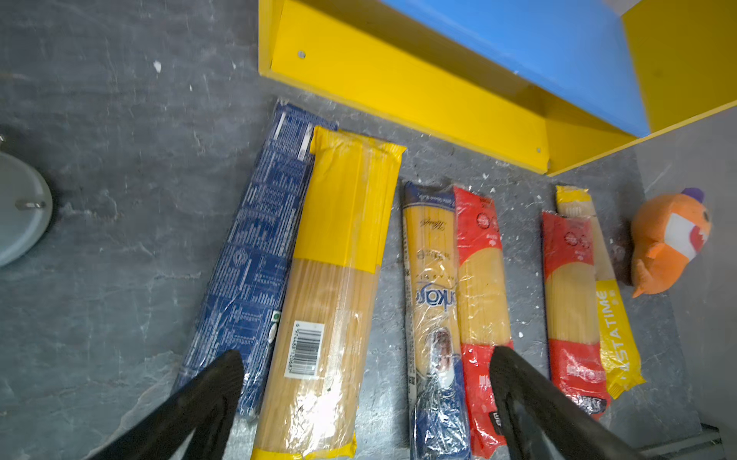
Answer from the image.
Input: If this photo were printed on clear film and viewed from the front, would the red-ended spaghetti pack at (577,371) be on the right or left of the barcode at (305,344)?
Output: Right
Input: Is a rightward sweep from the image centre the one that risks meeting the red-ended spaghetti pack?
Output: Yes
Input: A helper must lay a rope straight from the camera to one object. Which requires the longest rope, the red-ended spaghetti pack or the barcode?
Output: The red-ended spaghetti pack
